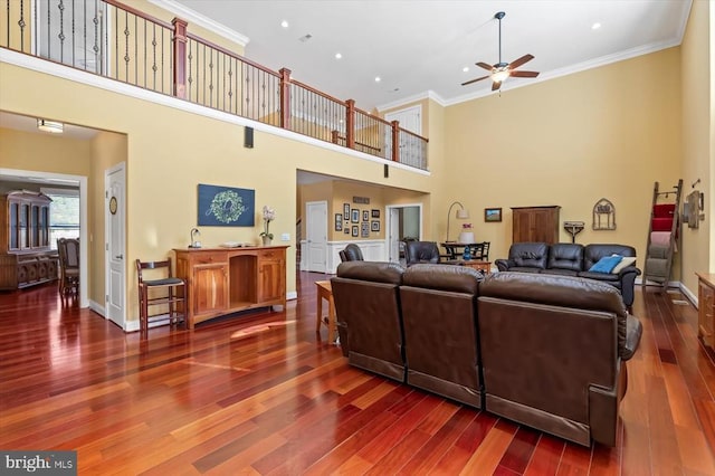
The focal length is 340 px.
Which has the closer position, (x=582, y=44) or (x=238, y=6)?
(x=238, y=6)

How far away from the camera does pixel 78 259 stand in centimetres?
596

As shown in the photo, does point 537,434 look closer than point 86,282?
Yes

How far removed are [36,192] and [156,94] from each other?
250 inches

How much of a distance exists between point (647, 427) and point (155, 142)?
531 cm

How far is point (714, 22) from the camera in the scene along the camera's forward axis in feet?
14.4

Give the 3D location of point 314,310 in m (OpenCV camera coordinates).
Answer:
(-0.66, 1.10, 5.25)

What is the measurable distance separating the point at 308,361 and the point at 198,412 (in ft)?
3.57

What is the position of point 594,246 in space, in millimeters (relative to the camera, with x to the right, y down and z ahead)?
(4236, 150, 6141)

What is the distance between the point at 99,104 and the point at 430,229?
7.57 meters

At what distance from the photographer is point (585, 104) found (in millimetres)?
7645

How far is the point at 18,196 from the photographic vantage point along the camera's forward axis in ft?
24.0

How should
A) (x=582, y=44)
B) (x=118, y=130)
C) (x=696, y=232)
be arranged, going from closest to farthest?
(x=118, y=130) → (x=696, y=232) → (x=582, y=44)

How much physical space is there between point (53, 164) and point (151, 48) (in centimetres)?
239

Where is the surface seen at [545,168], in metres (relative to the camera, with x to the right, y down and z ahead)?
(4.47, -1.66, 8.17)

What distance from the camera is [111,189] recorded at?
469cm

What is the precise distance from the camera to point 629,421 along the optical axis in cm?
217

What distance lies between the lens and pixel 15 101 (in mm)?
3242

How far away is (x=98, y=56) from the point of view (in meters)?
5.52

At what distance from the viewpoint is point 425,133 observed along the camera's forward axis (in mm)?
9375

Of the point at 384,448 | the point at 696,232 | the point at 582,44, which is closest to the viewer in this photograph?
the point at 384,448

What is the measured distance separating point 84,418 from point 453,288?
2.52 metres
